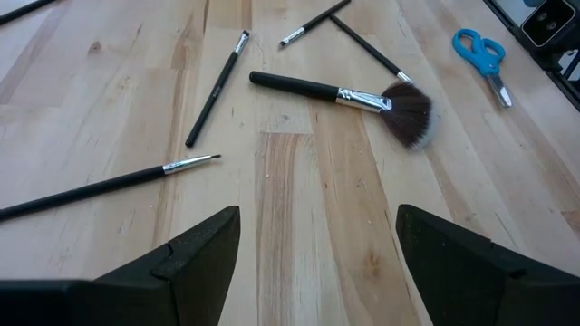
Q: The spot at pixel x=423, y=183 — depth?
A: Roughly 20.3 centimeters.
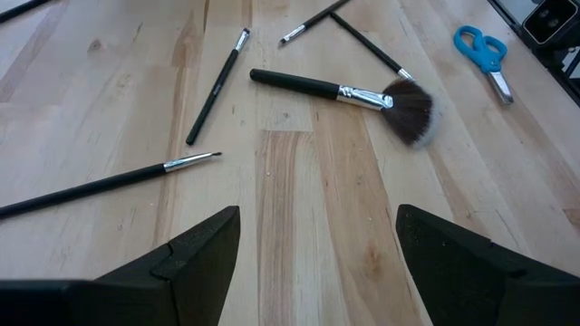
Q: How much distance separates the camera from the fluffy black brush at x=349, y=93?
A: Roughly 22.7 centimeters.
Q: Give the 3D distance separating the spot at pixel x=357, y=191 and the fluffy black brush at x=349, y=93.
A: Roughly 8.1 centimeters.
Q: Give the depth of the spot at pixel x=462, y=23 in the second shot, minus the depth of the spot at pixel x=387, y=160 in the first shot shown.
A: 13.3 centimeters.
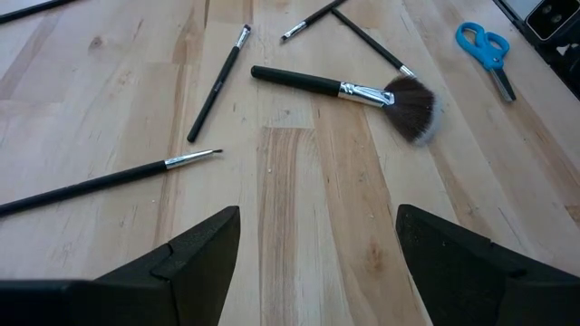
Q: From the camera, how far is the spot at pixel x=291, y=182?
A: Roughly 18.6 centimeters.
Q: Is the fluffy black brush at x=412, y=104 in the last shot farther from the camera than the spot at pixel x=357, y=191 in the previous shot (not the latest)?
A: Yes.
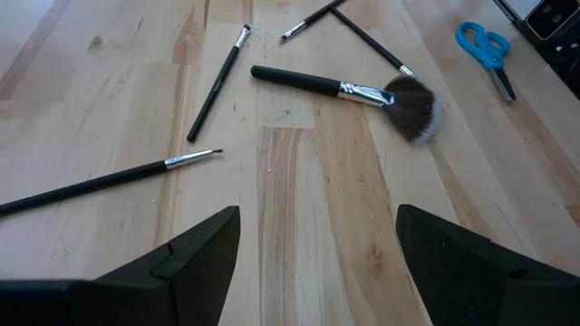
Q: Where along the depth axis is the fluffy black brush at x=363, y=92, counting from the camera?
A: Roughly 22.6 centimeters.
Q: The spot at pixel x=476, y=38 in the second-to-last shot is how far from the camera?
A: Roughly 31.2 centimeters.
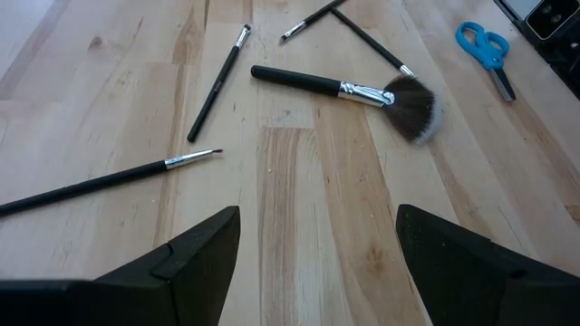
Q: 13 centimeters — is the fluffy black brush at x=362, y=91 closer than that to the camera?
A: No.
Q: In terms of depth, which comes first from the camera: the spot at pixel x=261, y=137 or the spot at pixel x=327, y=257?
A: The spot at pixel x=327, y=257.
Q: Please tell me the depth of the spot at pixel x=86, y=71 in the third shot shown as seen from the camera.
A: Roughly 21.3 centimeters.
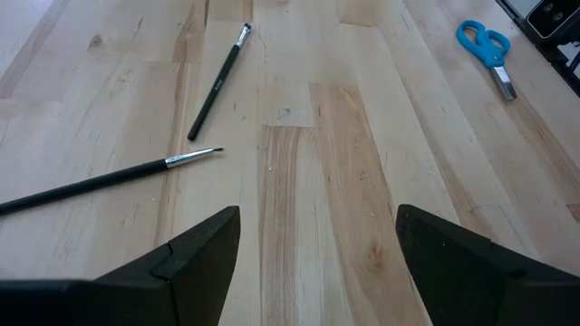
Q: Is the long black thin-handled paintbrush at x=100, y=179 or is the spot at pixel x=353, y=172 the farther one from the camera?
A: The spot at pixel x=353, y=172.
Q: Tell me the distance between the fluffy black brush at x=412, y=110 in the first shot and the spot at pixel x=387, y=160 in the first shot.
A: Roughly 4.8 centimeters.
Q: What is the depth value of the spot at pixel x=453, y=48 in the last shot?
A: Roughly 30.0 centimeters.
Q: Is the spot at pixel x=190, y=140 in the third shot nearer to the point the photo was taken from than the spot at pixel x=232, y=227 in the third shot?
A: No.
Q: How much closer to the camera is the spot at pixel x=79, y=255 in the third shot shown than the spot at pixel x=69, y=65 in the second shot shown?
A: 7.2 centimeters.
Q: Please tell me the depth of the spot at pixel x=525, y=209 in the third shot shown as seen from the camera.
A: Roughly 19.9 centimeters.
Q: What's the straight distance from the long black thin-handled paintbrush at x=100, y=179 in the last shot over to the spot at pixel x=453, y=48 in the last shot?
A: Roughly 33.2 centimeters.
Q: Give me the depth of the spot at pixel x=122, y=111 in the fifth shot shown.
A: Roughly 19.7 centimeters.
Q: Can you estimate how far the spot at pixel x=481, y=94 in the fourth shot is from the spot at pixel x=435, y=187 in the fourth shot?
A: Roughly 12.8 centimeters.
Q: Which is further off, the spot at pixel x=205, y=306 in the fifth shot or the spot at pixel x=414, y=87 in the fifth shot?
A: The spot at pixel x=414, y=87 in the fifth shot.
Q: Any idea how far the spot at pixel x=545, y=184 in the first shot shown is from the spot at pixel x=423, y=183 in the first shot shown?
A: Roughly 10.1 centimeters.
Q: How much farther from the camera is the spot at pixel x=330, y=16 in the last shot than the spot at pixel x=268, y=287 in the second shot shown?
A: 15.0 centimeters.
